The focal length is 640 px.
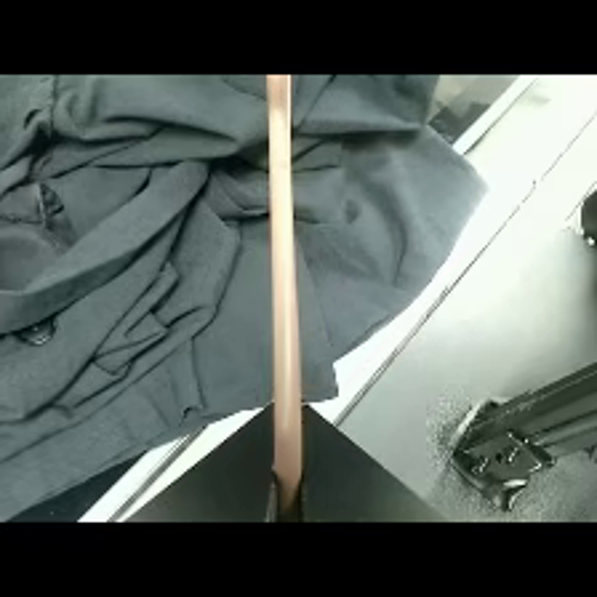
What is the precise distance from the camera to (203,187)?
1.510ft

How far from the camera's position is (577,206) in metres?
0.584

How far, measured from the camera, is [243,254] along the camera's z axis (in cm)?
44.9

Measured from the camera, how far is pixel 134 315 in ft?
1.328

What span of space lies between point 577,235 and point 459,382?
20.1 cm

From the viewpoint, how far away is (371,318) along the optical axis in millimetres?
468

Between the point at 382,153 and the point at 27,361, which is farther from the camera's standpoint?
the point at 382,153

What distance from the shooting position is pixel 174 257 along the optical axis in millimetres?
431

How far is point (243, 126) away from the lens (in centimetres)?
44.5

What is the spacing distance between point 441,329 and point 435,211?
106 mm

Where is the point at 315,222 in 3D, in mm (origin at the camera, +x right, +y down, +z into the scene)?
(29, -66, 487)

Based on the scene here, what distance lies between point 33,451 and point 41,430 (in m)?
0.013

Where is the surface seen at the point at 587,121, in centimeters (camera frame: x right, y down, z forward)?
(31.0, -18.8, 64.1)

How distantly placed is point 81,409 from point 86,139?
182 millimetres

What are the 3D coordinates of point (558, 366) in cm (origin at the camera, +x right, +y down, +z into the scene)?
(22.1, 4.5, 50.6)

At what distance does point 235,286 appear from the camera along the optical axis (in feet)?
1.415

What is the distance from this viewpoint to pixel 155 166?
450mm

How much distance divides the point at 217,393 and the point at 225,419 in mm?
25

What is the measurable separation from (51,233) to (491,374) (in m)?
0.333
